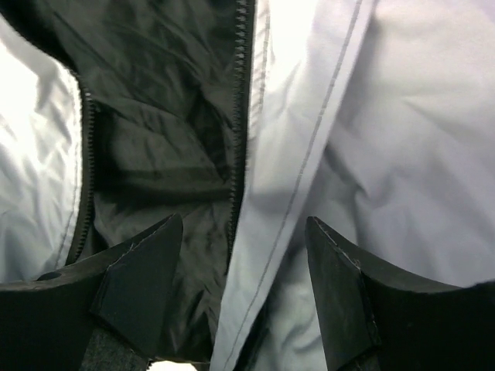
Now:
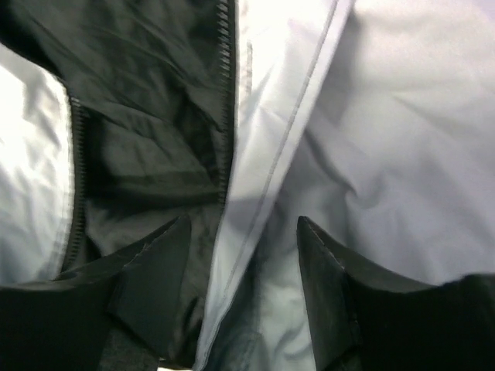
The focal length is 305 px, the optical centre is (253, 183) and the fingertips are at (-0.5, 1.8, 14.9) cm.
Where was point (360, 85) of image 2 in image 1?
[371, 88]
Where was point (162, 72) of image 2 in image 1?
[178, 69]
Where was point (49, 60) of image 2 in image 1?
[67, 54]
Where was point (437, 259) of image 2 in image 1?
[444, 258]
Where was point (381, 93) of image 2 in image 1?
[392, 97]
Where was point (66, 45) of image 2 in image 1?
[86, 41]
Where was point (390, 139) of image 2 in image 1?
[399, 141]
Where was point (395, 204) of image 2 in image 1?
[404, 205]
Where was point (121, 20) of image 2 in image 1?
[142, 18]
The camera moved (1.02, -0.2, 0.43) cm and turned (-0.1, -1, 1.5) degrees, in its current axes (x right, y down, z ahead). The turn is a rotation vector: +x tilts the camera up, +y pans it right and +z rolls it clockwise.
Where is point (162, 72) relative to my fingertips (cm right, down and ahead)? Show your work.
In image 1: (178, 69)
Lens distortion: small
Corrected for the turn = (178, 69) rotated by (0.1, 1, -1.5) degrees = (181, 71)
Parallax in x = 181 - 162 = 19 px
Pixels from centre = 181 - 253 = -72 px
Depth = (focal length * move right - pixels from centre * move ahead) / parallax = (305 * 1.02 - (-72) * 0.43) / 19 = (311.1 - (-30.96)) / 19 = 342.06 / 19 = 18.0 cm
Right of the camera = (x - centre x) * depth / focal length = (162 - 253) * 18.0 / 305 = -5.4 cm
Down from the camera = (y - centre y) * depth / focal length = (72 - 183) * 18.0 / 305 = -6.6 cm
Offset = (right, down, depth) - fingertips = (-5.4, -6.6, 18.0) - (-0.5, 1.8, 14.9) = (-4.9, -8.4, 3.1) cm
Would closing now pinch that exact spot? no
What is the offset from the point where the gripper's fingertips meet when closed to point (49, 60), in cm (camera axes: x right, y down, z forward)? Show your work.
In image 1: (67, 54)
Lens distortion: small
Corrected for the turn = (67, 54) rotated by (0.1, 1, -1.5) degrees = (71, 60)
Parallax in x = 71 - 49 = 22 px
Pixels from centre = 71 - 253 = -182 px
Depth = (focal length * move right - pixels from centre * move ahead) / parallax = (305 * 1.02 - (-182) * 0.43) / 22 = (311.1 - (-78.26)) / 22 = 389.36 / 22 = 17.7 cm
Right of the camera ≈ -12.0 cm
Down from the camera ≈ -7.3 cm
Offset = (right, down, depth) - fingertips = (-12.0, -7.3, 17.7) - (-0.5, 1.8, 14.9) = (-11.5, -9.1, 2.8) cm
Would closing now pinch that exact spot? no
